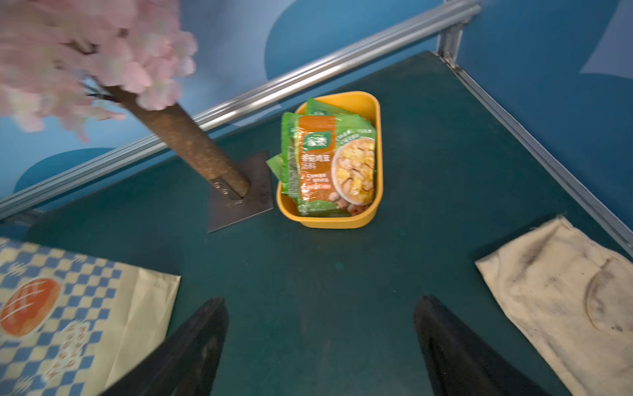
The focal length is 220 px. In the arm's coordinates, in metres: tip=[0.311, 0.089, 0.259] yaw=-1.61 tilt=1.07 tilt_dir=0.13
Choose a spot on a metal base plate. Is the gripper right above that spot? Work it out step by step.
Metal base plate: pixel (227, 212)
Going straight down, the gripper lands at: (369, 334)
Gap right in the image ≈ -0.261 m
Gap up in the image ≈ 0.196 m
Image right, in the arm's axes = (cos(yaw), sin(yaw)) = (cos(-1.61), sin(-1.61)) = (-0.039, -0.999)
Image up, in the arm's axes = (-sin(yaw), cos(yaw)) = (0.999, -0.039)
Move = gap right × image right + gap up × image up = -0.261 × (-0.039, -0.999) + 0.196 × (0.999, -0.039) = (0.206, 0.253) m
Goal = tip + move = (0.311, 0.089) + (0.206, 0.253) = (0.517, 0.342) m
Distance to move = √(0.206² + 0.253²) = 0.326 m
Lined up (within 0.02 m)? 0.326 ≥ 0.02, so no
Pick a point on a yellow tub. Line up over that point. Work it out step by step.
Yellow tub: pixel (359, 102)
Going straight down, the gripper lands at: (369, 334)
Gap right in the image ≈ 0.027 m (as if seen from straight overhead; perspective puts the point's pixel left of the landing spot)
Gap up in the image ≈ 0.345 m
Image right, in the arm's axes = (cos(yaw), sin(yaw)) = (cos(-1.61), sin(-1.61)) = (-0.039, -0.999)
Image up, in the arm's axes = (-sin(yaw), cos(yaw)) = (0.999, -0.039)
Move = gap right × image right + gap up × image up = 0.027 × (-0.039, -0.999) + 0.345 × (0.999, -0.039) = (0.344, -0.040) m
Goal = tip + move = (0.311, 0.089) + (0.344, -0.040) = (0.655, 0.049) m
Distance to move = √(0.344² + (-0.040)²) = 0.346 m
Lined up before the move (within 0.02 m)? 0.346 ≥ 0.02, so no
